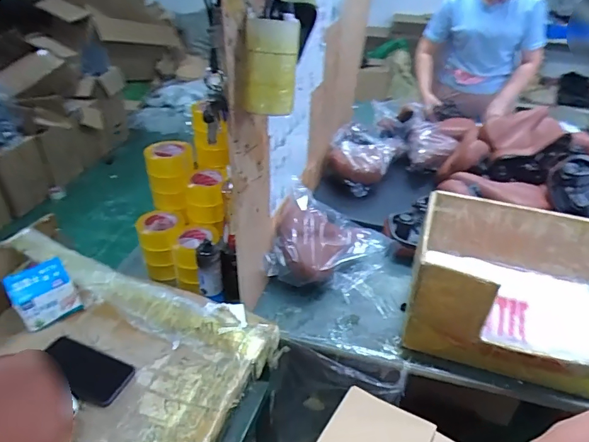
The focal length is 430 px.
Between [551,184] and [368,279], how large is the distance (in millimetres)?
533

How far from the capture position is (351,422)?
66.5 cm

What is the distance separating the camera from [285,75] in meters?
0.67

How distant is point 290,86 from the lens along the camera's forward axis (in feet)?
2.24

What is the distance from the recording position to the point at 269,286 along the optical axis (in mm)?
1004

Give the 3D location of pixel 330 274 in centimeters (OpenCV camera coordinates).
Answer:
(8.4, 12.5, 100.3)

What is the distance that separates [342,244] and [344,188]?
1.239ft

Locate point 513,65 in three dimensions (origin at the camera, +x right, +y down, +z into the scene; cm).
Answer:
(91.7, -64.9, 180.5)

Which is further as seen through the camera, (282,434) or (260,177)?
(282,434)

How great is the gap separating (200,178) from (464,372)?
2.405 feet

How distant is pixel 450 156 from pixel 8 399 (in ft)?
4.18

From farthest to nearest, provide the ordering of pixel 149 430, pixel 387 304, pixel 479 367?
1. pixel 387 304
2. pixel 479 367
3. pixel 149 430

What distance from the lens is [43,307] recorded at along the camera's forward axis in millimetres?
812

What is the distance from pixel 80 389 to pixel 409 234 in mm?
797

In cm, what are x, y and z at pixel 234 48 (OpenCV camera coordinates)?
(-9.0, -25.9, 65.9)

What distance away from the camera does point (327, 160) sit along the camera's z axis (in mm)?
1432

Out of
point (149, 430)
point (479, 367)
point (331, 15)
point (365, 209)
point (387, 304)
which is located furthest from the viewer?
point (365, 209)

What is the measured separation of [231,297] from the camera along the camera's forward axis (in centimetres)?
95.9

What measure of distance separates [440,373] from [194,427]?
47.6cm

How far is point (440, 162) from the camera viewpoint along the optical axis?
1.41 m

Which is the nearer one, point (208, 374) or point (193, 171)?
point (208, 374)

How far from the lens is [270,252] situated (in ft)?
3.28
